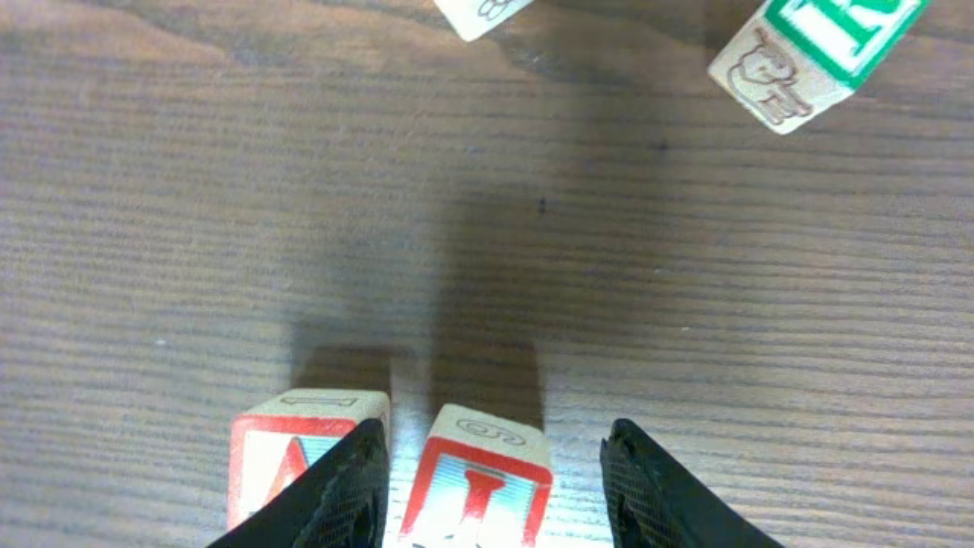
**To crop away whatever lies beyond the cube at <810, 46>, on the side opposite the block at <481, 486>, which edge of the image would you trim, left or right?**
right

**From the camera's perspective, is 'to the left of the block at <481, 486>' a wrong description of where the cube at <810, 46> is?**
yes

